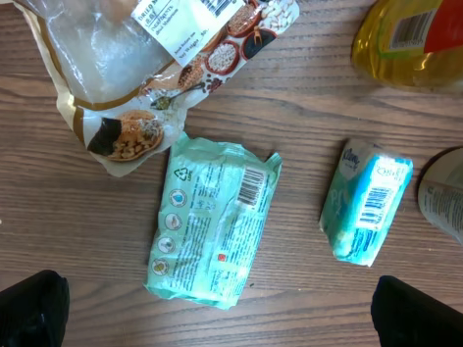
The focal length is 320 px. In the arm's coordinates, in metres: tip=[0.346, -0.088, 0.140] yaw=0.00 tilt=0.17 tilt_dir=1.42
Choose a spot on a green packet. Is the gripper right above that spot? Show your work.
Green packet: pixel (220, 182)
Where the gripper would land: (212, 174)
Offset right in the image ≈ 0.005 m
Offset up in the image ≈ -0.006 m
Image right, in the arm's axes = (cos(yaw), sin(yaw)) = (cos(0.00), sin(0.00)) = (1.000, 0.000)
Image up, in the arm's axes = (-sin(yaw), cos(yaw)) = (0.000, 1.000)
Move = offset right × image right + offset up × image up = 0.005 × (1.000, 0.000) + (-0.006) × (0.000, 1.000) = (0.005, -0.006) m
Goal = tip + move = (0.346, -0.088) + (0.005, -0.006) = (0.351, -0.094) m
Length of the move = √(0.005² + (-0.006)²) = 0.008 m
Lined up (within 0.02 m)? 0.008 < 0.02, so yes
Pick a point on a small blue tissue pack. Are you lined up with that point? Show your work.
Small blue tissue pack: pixel (375, 172)
Where the gripper would land: (212, 174)
Offset right in the image ≈ 0.095 m
Offset up in the image ≈ 0.010 m
Image right, in the arm's axes = (cos(yaw), sin(yaw)) = (cos(0.00), sin(0.00)) = (1.000, 0.000)
Image up, in the arm's axes = (-sin(yaw), cos(yaw)) = (0.000, 1.000)
Move = offset right × image right + offset up × image up = 0.095 × (1.000, 0.000) + 0.010 × (0.000, 1.000) = (0.095, 0.010) m
Goal = tip + move = (0.346, -0.088) + (0.095, 0.010) = (0.441, -0.078) m
Length of the move = √(0.095² + 0.010²) = 0.096 m
Lined up (within 0.02 m)? 0.096 ≥ 0.02, so no
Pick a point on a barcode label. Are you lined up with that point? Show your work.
Barcode label: pixel (252, 185)
Where the gripper would land: (212, 174)
Offset right in the image ≈ 0.027 m
Offset up in the image ≈ -0.008 m
Image right, in the arm's axes = (cos(yaw), sin(yaw)) = (cos(0.00), sin(0.00)) = (1.000, 0.000)
Image up, in the arm's axes = (-sin(yaw), cos(yaw)) = (0.000, 1.000)
Move = offset right × image right + offset up × image up = 0.027 × (1.000, 0.000) + (-0.008) × (0.000, 1.000) = (0.027, -0.008) m
Goal = tip + move = (0.346, -0.088) + (0.027, -0.008) = (0.373, -0.096) m
Length of the move = √(0.027² + (-0.008)²) = 0.028 m
Lined up (within 0.02 m)? 0.028 ≥ 0.02, so no
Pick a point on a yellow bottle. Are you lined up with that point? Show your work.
Yellow bottle: pixel (434, 45)
Where the gripper would land: (212, 174)
Offset right in the image ≈ 0.095 m
Offset up in the image ≈ 0.076 m
Image right, in the arm's axes = (cos(yaw), sin(yaw)) = (cos(0.00), sin(0.00)) = (1.000, 0.000)
Image up, in the arm's axes = (-sin(yaw), cos(yaw)) = (0.000, 1.000)
Move = offset right × image right + offset up × image up = 0.095 × (1.000, 0.000) + 0.076 × (0.000, 1.000) = (0.095, 0.076) m
Goal = tip + move = (0.346, -0.088) + (0.095, 0.076) = (0.441, -0.012) m
Length of the move = √(0.095² + 0.076²) = 0.122 m
Lined up (within 0.02 m)? 0.122 ≥ 0.02, so no
